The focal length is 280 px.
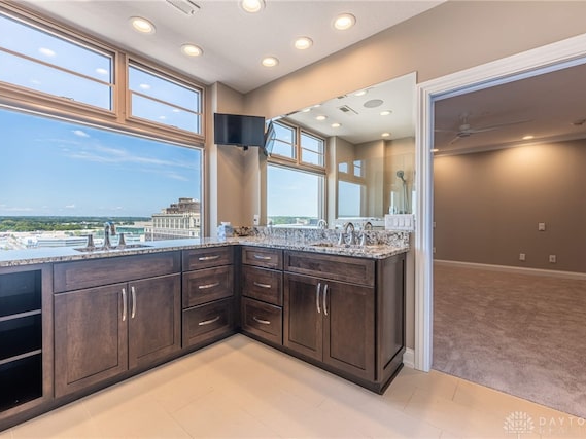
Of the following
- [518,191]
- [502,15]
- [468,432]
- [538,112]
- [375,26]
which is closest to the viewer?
[468,432]

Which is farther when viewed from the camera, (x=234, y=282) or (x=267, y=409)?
(x=234, y=282)

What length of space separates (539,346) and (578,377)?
50 centimetres

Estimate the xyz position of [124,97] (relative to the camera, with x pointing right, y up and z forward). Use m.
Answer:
(-1.60, 1.16, 2.62)

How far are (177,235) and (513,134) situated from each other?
5.78m

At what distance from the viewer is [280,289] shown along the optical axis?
7.87ft

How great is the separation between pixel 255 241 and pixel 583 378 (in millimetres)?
2747

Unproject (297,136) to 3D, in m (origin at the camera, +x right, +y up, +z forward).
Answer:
(0.04, 0.93, 3.12)

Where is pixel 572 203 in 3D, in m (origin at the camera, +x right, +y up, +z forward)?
(5.05, 0.30, 5.15)

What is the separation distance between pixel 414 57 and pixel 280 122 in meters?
1.48

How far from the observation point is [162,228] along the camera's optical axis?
3.02 metres

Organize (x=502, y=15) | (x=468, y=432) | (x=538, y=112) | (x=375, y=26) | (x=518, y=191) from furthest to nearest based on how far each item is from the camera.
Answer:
(x=518, y=191)
(x=538, y=112)
(x=375, y=26)
(x=502, y=15)
(x=468, y=432)

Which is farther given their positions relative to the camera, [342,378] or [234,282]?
[234,282]

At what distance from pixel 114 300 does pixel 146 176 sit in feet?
4.77

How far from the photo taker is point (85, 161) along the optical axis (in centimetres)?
250

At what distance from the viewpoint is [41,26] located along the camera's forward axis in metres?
2.19

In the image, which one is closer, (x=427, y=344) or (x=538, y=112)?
(x=427, y=344)

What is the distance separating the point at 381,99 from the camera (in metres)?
2.44

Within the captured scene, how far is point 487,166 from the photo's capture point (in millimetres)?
5932

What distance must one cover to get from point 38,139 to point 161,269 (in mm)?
1467

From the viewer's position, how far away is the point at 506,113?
160 inches

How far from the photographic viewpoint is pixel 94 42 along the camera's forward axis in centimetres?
244

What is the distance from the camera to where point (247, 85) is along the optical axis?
336 cm
